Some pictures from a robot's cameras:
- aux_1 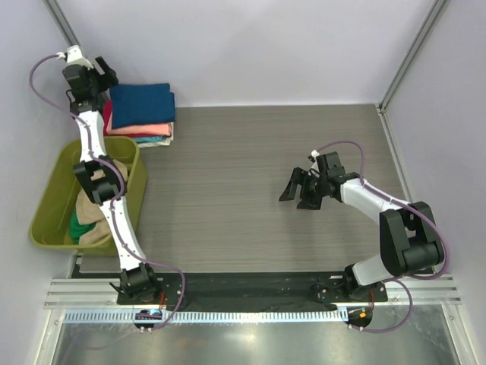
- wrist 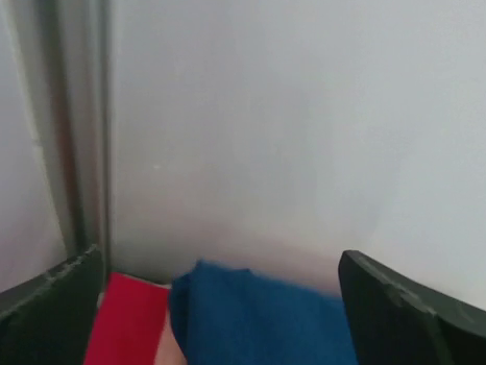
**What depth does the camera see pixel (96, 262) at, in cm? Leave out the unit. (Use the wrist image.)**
14

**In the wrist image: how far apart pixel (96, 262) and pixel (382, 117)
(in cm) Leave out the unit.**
14

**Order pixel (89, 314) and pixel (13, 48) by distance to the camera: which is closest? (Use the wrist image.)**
pixel (89, 314)

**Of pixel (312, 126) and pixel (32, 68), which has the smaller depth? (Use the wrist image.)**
pixel (32, 68)

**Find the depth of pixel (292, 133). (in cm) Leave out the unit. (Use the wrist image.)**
21

